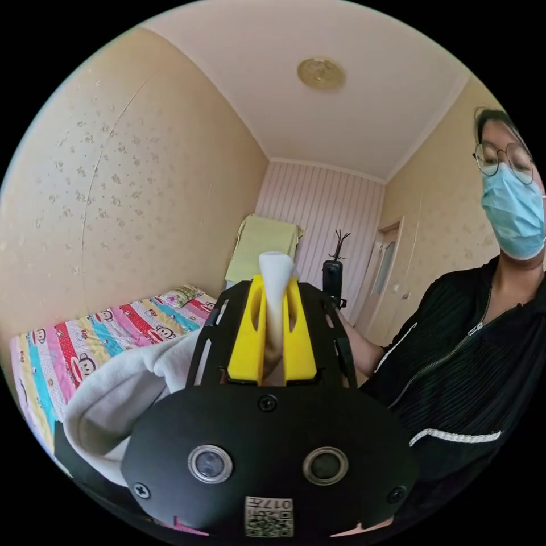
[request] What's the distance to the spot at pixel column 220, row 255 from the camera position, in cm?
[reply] ~254 centimeters.
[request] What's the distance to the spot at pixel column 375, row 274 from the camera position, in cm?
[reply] ~241 centimeters.
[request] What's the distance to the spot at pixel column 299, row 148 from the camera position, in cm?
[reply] ~233 centimeters.
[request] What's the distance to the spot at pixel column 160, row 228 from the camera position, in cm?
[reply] ~142 centimeters.
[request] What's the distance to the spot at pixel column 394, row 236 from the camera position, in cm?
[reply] ~203 centimeters.
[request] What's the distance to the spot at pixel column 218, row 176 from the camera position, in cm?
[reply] ~191 centimeters.
